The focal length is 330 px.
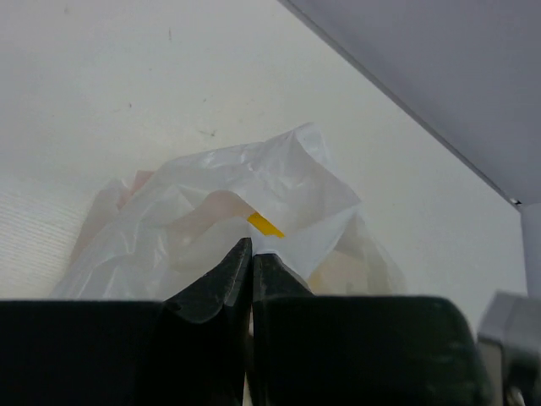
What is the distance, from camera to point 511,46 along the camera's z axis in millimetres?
527

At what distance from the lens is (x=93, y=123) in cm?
32.0

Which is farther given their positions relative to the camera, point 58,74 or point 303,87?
point 303,87

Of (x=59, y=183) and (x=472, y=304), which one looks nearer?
(x=59, y=183)

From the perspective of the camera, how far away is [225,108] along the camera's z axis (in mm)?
412

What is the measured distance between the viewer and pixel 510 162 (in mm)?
762

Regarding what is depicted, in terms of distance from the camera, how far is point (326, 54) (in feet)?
1.843

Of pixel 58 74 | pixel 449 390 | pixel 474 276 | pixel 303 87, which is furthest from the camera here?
pixel 474 276

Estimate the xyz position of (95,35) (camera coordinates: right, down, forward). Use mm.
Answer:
(-180, -181, 343)

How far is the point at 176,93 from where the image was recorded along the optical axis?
379mm

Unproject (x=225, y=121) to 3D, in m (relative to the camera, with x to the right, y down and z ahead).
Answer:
(-0.052, -0.107, 0.407)

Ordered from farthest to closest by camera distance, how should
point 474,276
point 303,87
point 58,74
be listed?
point 474,276 → point 303,87 → point 58,74

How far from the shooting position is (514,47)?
52.9cm

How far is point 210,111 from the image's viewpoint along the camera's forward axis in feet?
1.311

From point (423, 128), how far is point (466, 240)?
0.817 ft

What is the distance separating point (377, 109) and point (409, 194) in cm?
16.5

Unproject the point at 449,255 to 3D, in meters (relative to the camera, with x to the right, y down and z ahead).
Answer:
(0.340, 0.088, 0.613)

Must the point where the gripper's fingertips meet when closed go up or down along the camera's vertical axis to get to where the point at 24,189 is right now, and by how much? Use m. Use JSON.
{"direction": "up", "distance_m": 0.032}

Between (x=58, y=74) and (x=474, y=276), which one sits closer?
(x=58, y=74)

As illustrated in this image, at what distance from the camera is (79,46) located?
331 mm

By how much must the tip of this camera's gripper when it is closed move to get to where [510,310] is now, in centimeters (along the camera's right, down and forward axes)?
(10.9, 2.7, -1.0)

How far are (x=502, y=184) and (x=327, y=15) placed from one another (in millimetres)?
632

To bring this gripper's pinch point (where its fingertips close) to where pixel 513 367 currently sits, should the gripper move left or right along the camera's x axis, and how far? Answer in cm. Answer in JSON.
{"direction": "right", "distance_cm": 9.8}

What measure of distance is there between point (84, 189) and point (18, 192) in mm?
50

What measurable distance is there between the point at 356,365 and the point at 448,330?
1.1cm

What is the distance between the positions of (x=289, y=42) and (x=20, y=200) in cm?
42.4

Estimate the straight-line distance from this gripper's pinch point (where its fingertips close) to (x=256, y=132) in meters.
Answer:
0.305
